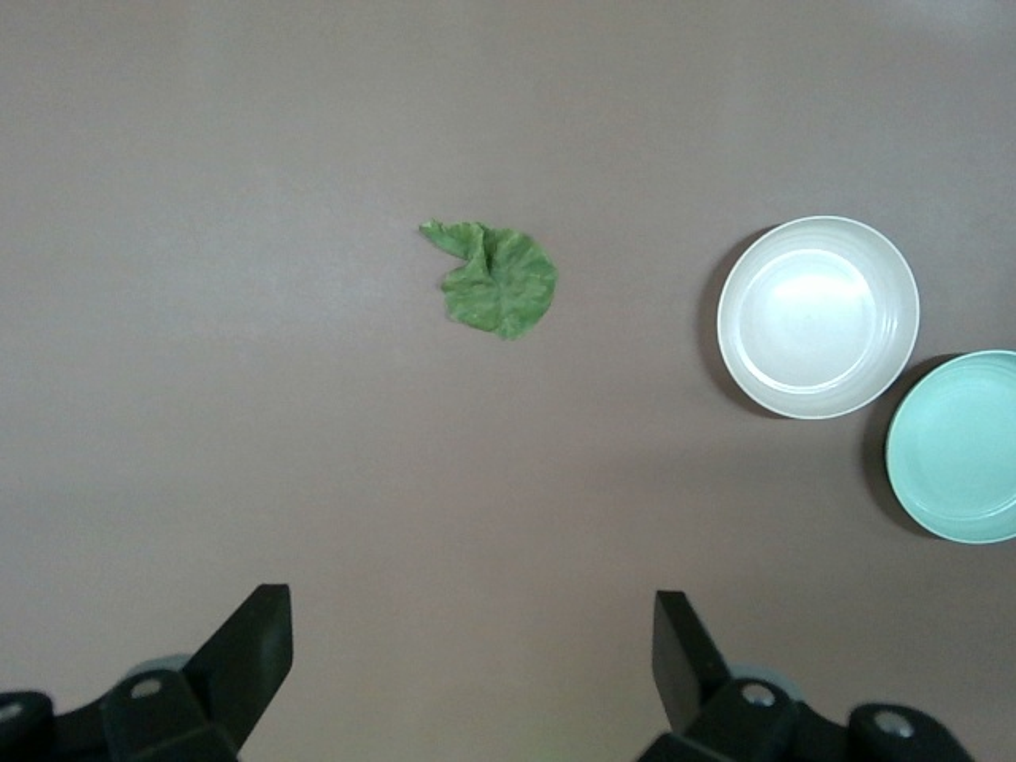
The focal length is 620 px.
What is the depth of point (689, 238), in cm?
61.2
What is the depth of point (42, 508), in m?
0.649
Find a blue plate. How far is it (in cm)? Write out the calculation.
Position in the image: (950, 448)
Opposite edges: (950, 361), (950, 538)
Size in pixels = 538 - 361 = 177 px
True size ≈ 18.5 cm
Depth = focal length · true size / size in pixels = 620 · 18.5 / 177 = 64.8 cm
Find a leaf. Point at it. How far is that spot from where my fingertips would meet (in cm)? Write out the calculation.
Where the fingertips would meet: at (474, 620), depth ≈ 16.4 cm
Leaf: at (499, 292), depth ≈ 61.8 cm
Ahead = object depth - fingertip depth = 61.8 - 16.4 = 45.4 cm
Right of the fingertips ≈ -0.3 cm
Down from the fingertips ≈ -15.7 cm
Straight-line distance = √(ahead² + right² + down²) = √(45.4² + (-0.3)² + (-15.7)²) = 48.0 cm
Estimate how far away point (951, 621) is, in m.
0.657
